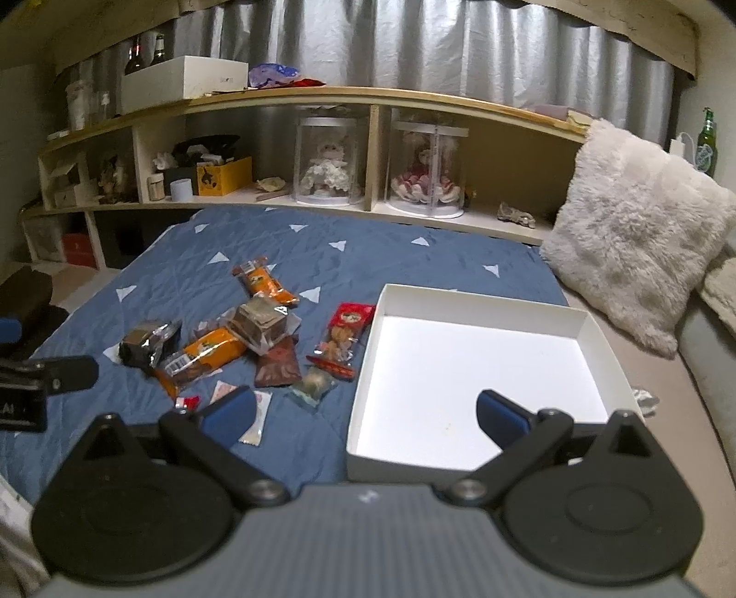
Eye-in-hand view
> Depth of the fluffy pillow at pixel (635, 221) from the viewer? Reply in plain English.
The z-distance from the camera to the fluffy pillow at pixel (635, 221) is 451 millimetres.
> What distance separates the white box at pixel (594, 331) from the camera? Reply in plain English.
In this image, the depth of the white box at pixel (594, 331) is roughly 428 millimetres.
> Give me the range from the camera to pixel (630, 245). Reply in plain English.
From the viewpoint of this photo, pixel (630, 245) is 471 millimetres away.
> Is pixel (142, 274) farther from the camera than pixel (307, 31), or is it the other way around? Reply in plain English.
Comparing how far pixel (142, 274) and pixel (307, 31) are from the camera, the farther is pixel (307, 31).
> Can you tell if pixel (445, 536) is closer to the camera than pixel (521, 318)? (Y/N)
Y.
